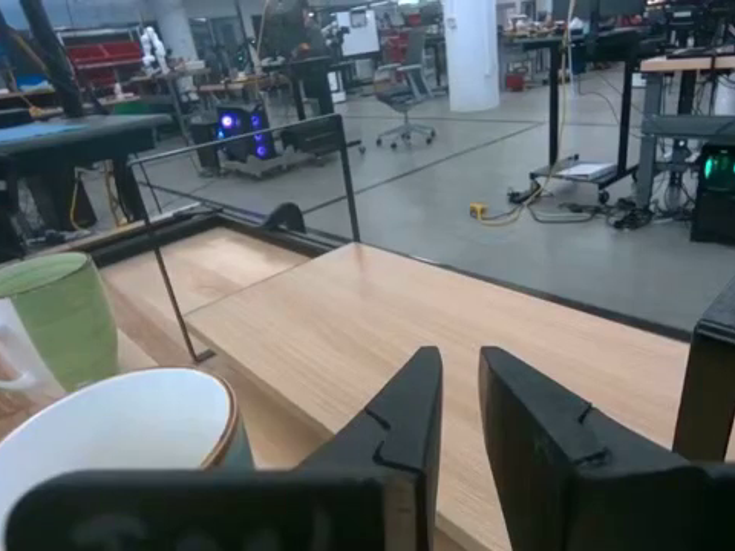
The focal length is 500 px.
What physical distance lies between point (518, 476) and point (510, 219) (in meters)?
2.93

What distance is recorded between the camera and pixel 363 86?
190.28 inches

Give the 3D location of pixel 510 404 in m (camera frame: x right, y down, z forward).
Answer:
(0.024, 0.021, 0.080)

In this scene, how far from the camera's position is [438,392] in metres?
0.08

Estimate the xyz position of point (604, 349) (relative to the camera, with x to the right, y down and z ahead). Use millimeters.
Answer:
(150, 47, 303)

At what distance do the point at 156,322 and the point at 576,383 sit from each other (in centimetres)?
42.0

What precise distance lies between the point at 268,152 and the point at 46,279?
4317 millimetres

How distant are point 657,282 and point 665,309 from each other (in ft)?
0.73

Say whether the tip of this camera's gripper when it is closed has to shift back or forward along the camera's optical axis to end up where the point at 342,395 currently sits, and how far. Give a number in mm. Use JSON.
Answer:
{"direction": "forward", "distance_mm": 195}

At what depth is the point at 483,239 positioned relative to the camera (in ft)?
8.83

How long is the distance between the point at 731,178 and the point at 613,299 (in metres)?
0.88

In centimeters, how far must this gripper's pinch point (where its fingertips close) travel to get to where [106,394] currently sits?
16.0

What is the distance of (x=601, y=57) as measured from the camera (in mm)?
2754

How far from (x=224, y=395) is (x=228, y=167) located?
467.5 cm

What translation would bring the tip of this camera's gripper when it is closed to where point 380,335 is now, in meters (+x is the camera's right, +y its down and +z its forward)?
(-0.010, 0.025, 0.250)

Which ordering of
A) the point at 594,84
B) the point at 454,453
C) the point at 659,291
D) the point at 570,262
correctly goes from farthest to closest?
the point at 594,84, the point at 570,262, the point at 659,291, the point at 454,453

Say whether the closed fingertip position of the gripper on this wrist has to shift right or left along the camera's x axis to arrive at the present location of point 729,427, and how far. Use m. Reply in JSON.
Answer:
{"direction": "right", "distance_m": 0.061}

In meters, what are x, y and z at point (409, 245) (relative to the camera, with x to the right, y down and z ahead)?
(0.238, -0.164, 2.745)

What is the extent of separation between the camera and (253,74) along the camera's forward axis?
4.38 meters

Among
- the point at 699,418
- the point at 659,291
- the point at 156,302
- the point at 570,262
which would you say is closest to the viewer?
the point at 699,418

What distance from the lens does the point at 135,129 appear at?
1.09 metres

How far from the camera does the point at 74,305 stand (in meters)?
0.40

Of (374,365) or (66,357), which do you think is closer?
(374,365)

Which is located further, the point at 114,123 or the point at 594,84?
the point at 594,84

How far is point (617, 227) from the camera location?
256.3cm

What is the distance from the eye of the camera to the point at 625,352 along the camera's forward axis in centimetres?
29.8

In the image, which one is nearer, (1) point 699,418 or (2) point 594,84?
(1) point 699,418
